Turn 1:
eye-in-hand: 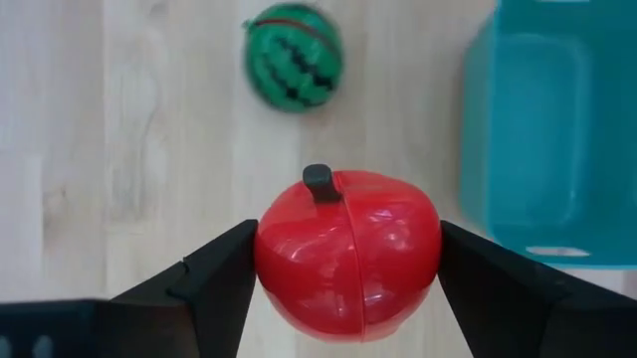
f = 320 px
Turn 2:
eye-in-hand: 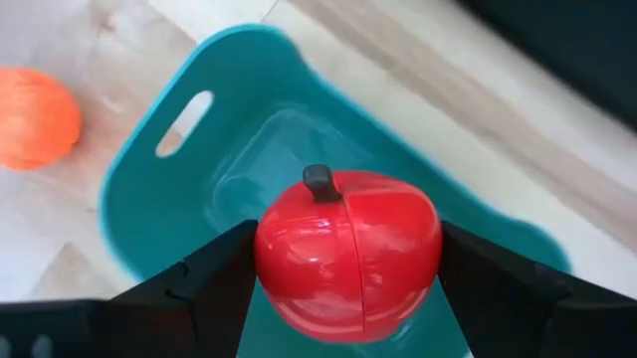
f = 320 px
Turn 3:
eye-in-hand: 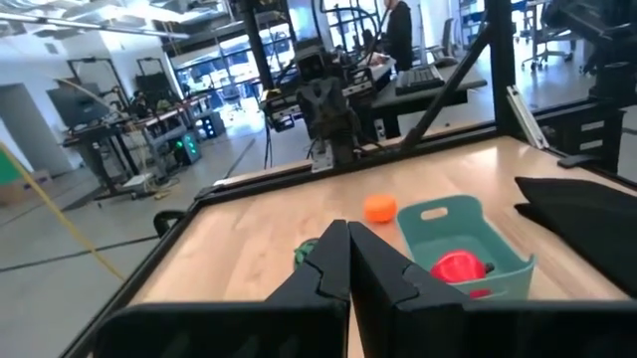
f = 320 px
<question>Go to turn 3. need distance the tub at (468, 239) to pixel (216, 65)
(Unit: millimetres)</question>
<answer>Close to 5004 mm.</answer>
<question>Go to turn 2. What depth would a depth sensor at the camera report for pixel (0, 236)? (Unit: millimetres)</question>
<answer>Pixel (0, 236) sits about 191 mm away.</answer>
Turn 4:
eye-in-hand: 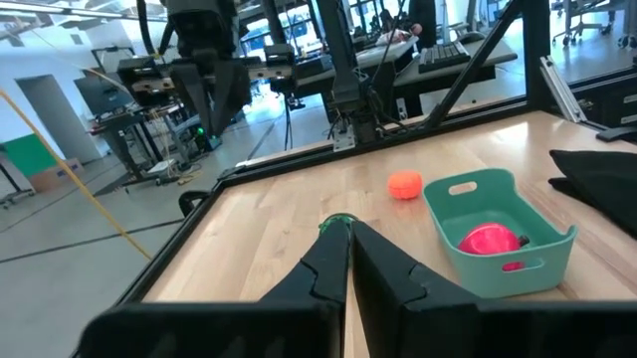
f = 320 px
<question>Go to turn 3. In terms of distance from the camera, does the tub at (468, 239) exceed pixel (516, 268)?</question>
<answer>Yes.</answer>
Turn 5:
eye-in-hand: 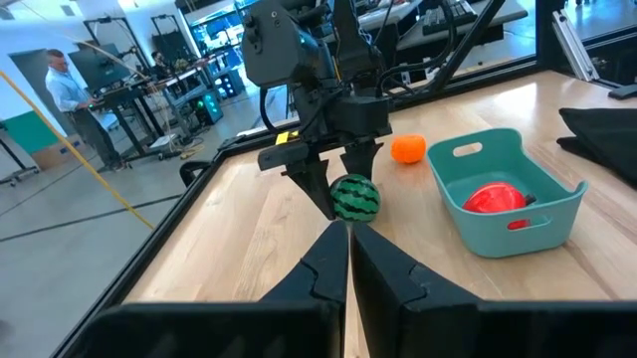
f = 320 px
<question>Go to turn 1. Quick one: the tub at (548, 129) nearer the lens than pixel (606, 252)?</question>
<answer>No.</answer>
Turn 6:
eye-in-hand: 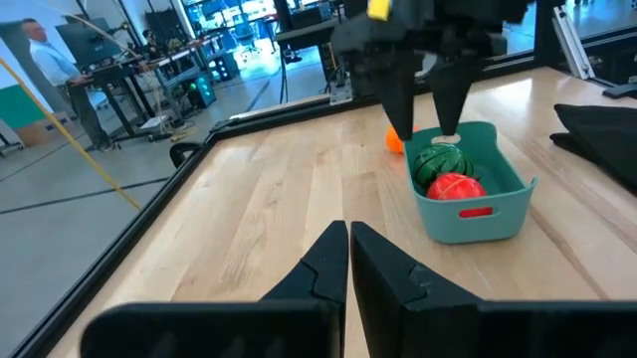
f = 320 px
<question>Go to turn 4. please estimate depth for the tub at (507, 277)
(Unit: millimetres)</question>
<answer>About 272 mm from the camera.</answer>
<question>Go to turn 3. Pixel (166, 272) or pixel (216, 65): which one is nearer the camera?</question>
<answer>Pixel (166, 272), by the look of it.</answer>
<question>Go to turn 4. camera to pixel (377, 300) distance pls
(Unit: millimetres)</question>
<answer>It's about 75 mm away.</answer>
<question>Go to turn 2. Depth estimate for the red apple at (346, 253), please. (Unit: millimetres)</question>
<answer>Estimated at 73 mm.</answer>
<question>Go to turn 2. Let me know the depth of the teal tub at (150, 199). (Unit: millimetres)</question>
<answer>I'd say 134 mm.</answer>
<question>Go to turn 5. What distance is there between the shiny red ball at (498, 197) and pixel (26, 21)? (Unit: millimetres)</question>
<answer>Just about 5916 mm.</answer>
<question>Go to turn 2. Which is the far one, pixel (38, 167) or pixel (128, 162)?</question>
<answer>The farther one is pixel (38, 167).</answer>
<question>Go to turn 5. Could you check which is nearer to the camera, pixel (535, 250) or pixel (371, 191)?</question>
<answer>I'd say pixel (535, 250).</answer>
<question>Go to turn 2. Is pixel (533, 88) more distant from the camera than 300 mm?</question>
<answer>No.</answer>
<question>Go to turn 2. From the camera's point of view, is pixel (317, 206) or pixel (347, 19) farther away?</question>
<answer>Pixel (347, 19), it's more distant.</answer>
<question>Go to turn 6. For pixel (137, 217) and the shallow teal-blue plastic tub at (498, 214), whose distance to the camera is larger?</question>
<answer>Pixel (137, 217) is more distant.</answer>
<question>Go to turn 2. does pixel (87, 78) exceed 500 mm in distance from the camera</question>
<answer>No.</answer>
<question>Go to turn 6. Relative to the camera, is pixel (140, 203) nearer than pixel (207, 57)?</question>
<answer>Yes.</answer>
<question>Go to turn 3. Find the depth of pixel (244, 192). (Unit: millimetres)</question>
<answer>It's roughly 760 mm from the lens.</answer>
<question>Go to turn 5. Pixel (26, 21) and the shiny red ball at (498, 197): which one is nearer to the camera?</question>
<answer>That's the shiny red ball at (498, 197).</answer>
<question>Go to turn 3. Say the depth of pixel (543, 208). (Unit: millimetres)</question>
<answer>389 mm or so.</answer>
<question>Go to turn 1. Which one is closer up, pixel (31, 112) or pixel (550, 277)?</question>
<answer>Pretty sure it's pixel (550, 277).</answer>
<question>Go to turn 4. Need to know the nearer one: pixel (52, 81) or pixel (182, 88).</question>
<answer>It looks like pixel (182, 88) is nearer.</answer>
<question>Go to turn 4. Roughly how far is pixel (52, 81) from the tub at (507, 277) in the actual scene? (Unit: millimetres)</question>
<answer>~6140 mm</answer>
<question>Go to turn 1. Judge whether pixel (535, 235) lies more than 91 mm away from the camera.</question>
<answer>Yes.</answer>
